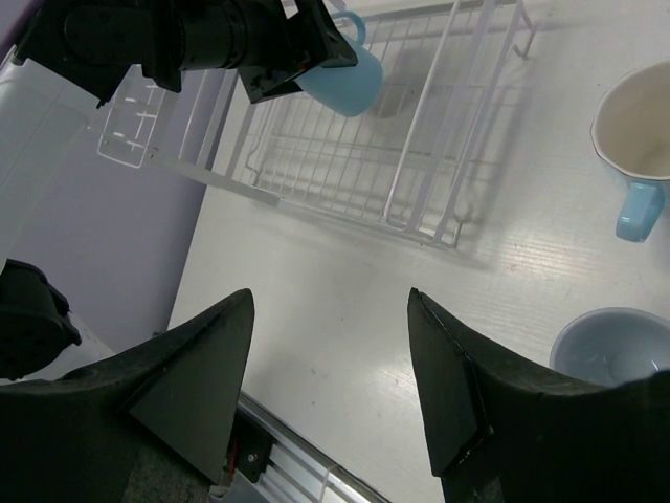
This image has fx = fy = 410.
The mug located at column 631, row 123 — depth?
1: 5.7 in
2: 11.5 in
Answer:
2
How far left/right must the TCP travel to sit in line with the mug located at column 631, row 123?
1: right: 8.3 in
2: left: 8.3 in
Answer:
1
